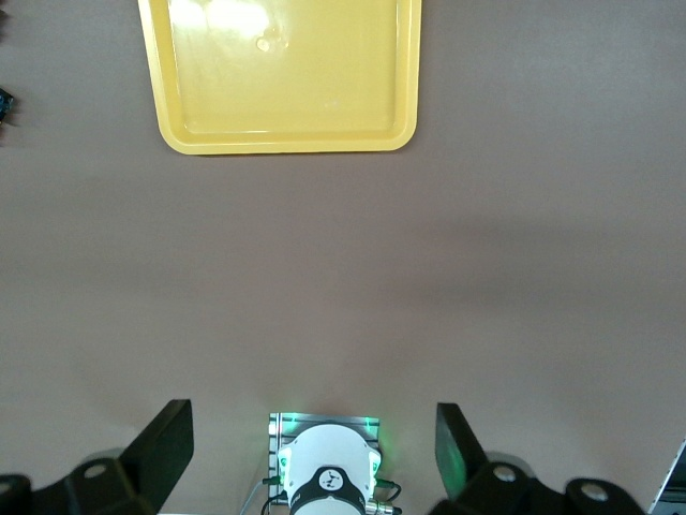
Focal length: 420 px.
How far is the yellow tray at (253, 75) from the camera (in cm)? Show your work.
Physical size ~ 33.3 cm
Edges: (151, 77), (417, 77)
Size in pixels = 417 - 151 = 266 px
Distance from the camera = focal length * physical size / size in pixels = 420 * 33.3 / 266 = 52.6 cm
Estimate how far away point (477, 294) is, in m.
0.651
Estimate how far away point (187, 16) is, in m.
0.514
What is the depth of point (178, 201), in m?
0.595
